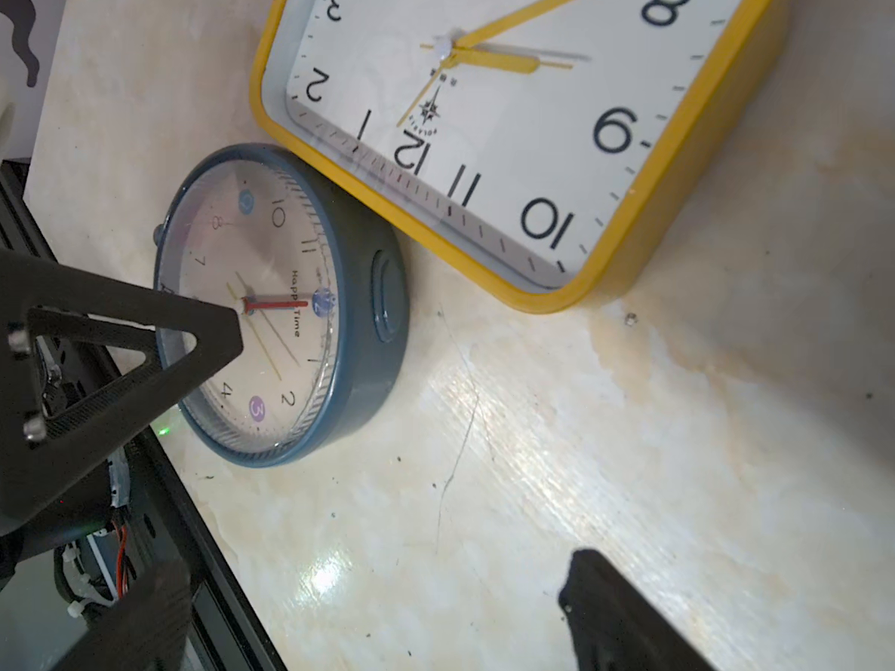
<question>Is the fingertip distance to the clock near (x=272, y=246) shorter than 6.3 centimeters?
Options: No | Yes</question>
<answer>No</answer>
